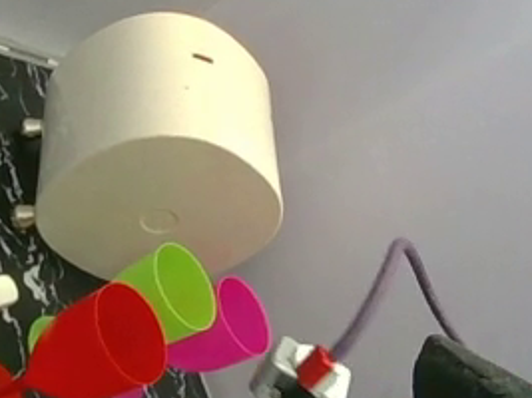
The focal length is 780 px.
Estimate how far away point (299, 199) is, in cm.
95.0
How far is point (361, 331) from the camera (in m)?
0.896
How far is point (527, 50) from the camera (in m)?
0.802
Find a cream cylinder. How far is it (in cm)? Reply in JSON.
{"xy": [158, 146], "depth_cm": 68.1}
